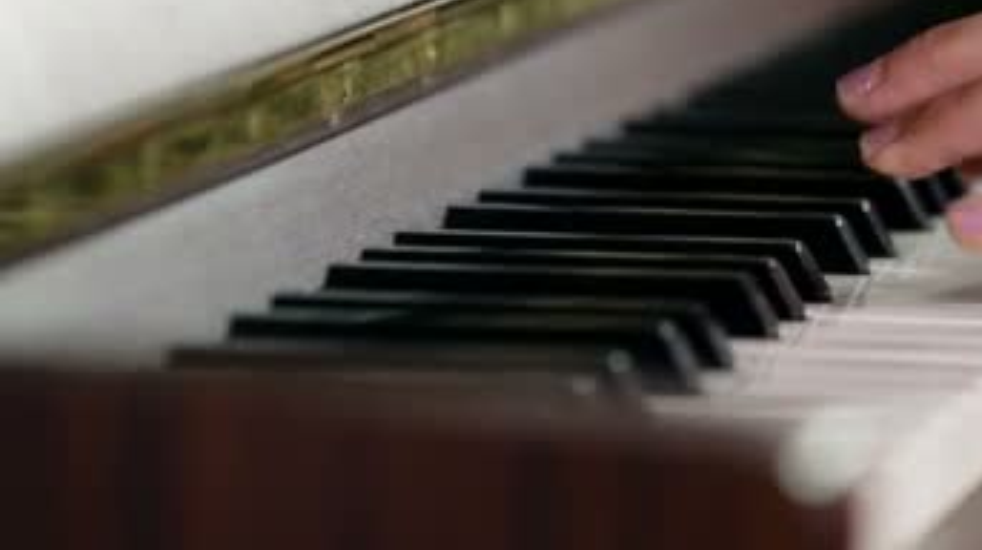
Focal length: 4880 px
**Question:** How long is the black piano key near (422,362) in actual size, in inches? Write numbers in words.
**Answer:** four inches

